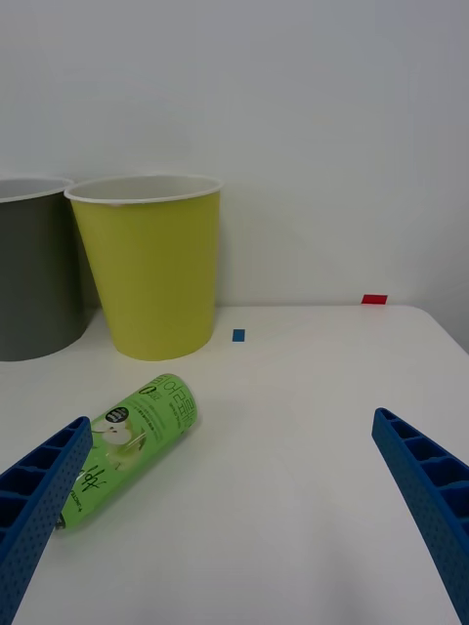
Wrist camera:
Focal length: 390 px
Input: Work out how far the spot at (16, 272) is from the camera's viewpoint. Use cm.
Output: 48.3 centimetres
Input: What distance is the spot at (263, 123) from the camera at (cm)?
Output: 55.3 centimetres
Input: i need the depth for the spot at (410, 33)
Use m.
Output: 0.496 metres
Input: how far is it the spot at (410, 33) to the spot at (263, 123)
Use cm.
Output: 21.6 centimetres
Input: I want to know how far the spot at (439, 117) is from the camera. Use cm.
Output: 54.2 centimetres
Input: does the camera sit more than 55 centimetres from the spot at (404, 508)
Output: no
